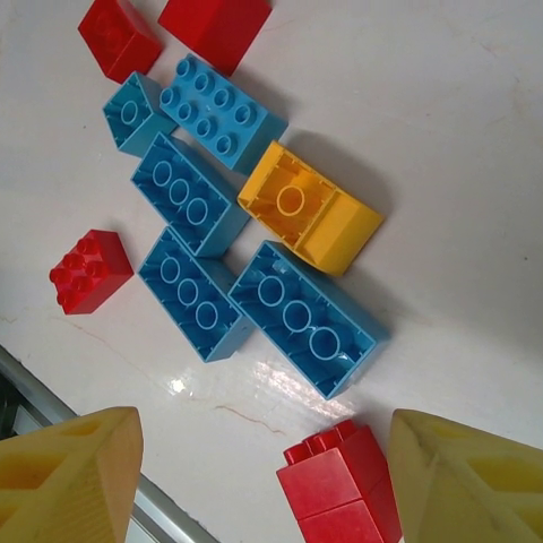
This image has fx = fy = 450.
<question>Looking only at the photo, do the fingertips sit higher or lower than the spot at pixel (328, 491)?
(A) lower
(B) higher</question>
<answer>(B)</answer>
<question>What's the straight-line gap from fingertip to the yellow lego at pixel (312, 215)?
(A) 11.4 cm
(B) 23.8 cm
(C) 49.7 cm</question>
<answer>(A)</answer>
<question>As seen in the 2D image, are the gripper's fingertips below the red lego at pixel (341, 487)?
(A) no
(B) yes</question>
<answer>(A)</answer>
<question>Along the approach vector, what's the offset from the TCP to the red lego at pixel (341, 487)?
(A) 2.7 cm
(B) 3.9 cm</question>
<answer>(B)</answer>
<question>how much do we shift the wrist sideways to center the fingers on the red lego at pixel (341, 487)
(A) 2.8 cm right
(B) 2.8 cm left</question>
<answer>(A)</answer>
